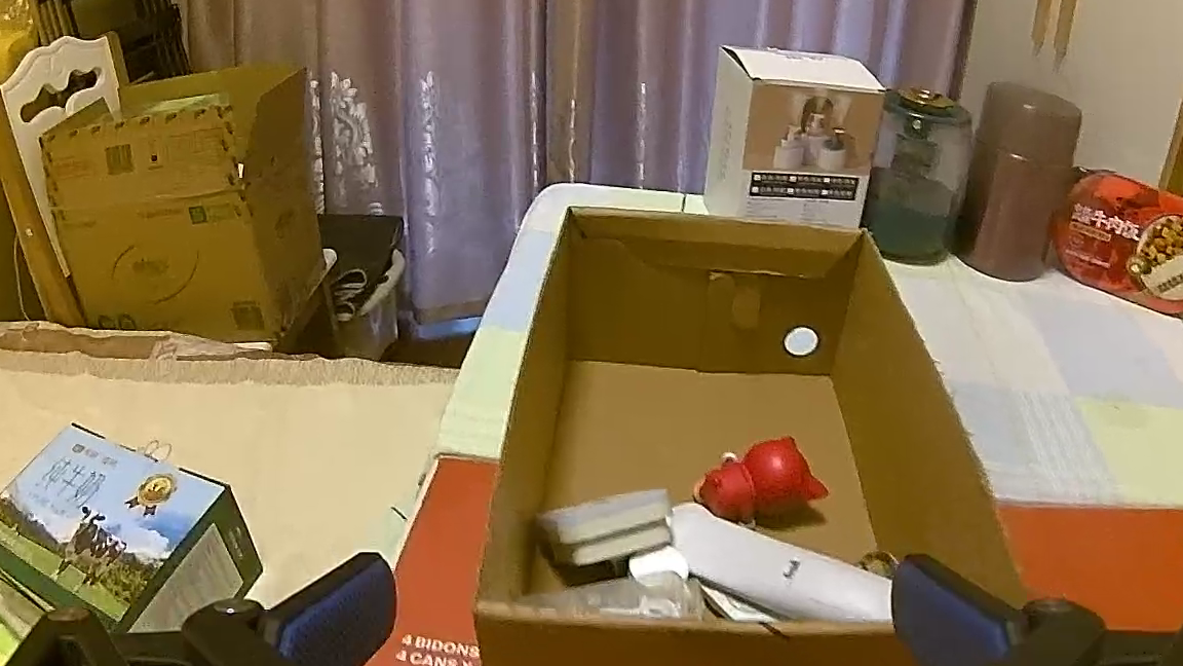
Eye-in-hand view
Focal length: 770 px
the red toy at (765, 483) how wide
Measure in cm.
4.0cm
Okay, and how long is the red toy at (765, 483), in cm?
6.8cm
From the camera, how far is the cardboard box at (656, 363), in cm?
58.8cm
